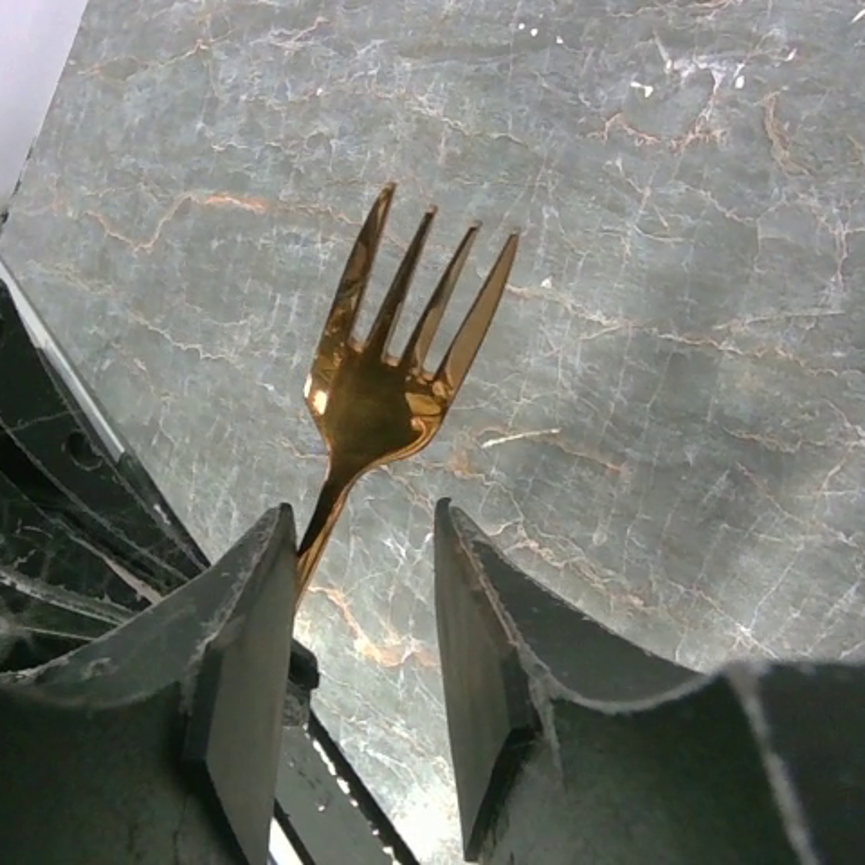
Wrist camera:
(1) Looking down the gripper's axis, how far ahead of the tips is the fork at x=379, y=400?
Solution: 0.6 centimeters
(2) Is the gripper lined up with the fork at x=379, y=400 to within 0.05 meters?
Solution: yes
